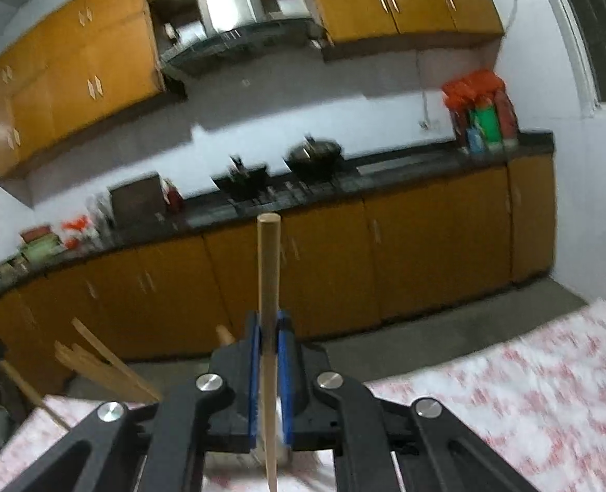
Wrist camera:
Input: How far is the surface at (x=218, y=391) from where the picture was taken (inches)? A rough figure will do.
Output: 3
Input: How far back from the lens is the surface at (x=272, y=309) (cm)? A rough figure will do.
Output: 11
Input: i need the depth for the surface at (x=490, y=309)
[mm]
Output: 1483
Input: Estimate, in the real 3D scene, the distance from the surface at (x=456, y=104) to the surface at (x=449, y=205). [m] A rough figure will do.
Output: 0.74
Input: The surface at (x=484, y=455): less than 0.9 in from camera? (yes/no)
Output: No.
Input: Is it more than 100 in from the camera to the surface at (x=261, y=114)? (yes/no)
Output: No.
